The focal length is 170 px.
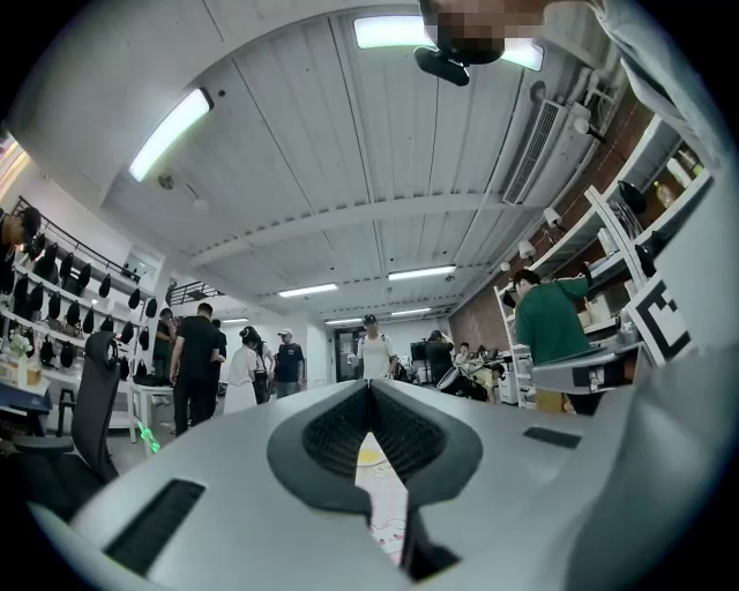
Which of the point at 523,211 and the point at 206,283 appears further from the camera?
the point at 206,283

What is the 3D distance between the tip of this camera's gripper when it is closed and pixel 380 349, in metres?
2.018

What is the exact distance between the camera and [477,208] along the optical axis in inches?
75.75

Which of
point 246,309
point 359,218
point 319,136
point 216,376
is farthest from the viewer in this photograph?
point 246,309

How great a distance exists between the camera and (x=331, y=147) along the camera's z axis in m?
1.371

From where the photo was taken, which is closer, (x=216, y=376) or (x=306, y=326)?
(x=216, y=376)

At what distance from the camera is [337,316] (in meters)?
5.430

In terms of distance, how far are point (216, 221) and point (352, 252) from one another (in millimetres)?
2237

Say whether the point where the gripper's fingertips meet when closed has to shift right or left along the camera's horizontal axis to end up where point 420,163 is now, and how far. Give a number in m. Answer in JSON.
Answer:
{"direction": "right", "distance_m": 0.553}

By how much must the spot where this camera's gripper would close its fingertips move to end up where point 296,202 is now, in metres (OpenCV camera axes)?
(-0.920, -1.224, 1.843)

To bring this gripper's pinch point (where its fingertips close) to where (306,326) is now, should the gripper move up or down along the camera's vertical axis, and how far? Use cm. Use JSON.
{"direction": "down", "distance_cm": 85.6}

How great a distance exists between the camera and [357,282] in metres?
4.213

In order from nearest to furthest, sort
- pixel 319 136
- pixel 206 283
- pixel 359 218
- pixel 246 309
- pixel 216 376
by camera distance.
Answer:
pixel 319 136 → pixel 359 218 → pixel 216 376 → pixel 206 283 → pixel 246 309

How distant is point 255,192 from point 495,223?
3.590 meters

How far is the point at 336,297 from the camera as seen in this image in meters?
4.863

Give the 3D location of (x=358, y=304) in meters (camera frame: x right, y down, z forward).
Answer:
(-0.329, 0.266, 5.478)

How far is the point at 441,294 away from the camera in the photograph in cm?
542.3

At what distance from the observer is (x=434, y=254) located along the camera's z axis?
3.343 m

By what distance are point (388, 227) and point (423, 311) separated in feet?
11.467

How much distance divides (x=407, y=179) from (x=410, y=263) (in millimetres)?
2009

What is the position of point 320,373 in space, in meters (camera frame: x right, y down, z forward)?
(-1.492, 2.394, 5.024)

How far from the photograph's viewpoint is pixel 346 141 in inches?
52.45

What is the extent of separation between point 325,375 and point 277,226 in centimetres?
456.3

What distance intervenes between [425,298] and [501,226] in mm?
3261

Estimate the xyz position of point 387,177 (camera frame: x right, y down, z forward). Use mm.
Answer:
(208, -1342, 1751)

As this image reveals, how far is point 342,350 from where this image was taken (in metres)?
5.347
